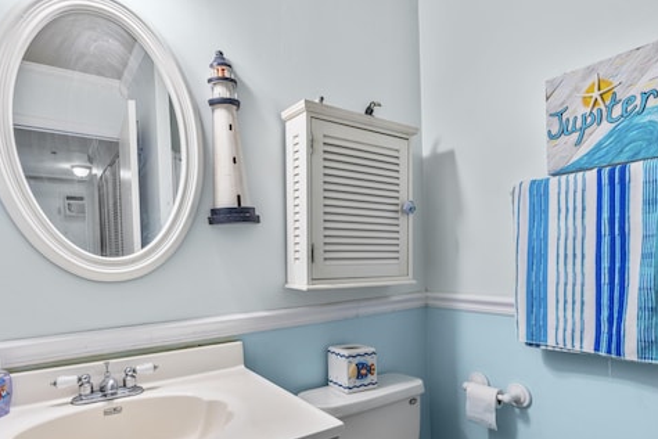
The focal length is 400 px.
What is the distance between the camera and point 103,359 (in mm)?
979

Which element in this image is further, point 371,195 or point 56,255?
point 371,195

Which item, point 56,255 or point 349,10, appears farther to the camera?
point 349,10

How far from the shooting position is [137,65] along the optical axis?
43.9 inches

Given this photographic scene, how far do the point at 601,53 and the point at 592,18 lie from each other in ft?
0.37

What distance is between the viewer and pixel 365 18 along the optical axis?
5.23 ft

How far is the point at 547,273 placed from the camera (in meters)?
1.22

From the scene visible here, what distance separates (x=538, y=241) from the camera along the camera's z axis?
125 centimetres

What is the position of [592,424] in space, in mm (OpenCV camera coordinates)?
(787, 616, 1164)

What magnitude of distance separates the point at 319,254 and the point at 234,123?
47 centimetres

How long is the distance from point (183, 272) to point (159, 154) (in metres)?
0.34

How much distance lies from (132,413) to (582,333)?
4.03ft

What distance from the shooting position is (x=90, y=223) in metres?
1.01

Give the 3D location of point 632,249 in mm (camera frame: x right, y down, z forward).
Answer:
(789, 83, 1052)

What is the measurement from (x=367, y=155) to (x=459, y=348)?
83cm

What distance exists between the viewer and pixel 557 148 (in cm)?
126

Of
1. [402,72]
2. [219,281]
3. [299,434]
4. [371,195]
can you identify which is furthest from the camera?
[402,72]

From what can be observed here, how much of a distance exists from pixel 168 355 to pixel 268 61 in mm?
958

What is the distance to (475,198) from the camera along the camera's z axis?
1.52m

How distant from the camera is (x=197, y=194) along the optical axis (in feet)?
3.80

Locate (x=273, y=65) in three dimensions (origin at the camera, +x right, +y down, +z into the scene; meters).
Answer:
(-0.18, -0.50, 1.35)

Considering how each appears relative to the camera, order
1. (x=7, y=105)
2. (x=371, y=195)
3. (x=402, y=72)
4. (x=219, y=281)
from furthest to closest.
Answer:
(x=402, y=72) > (x=371, y=195) > (x=219, y=281) > (x=7, y=105)
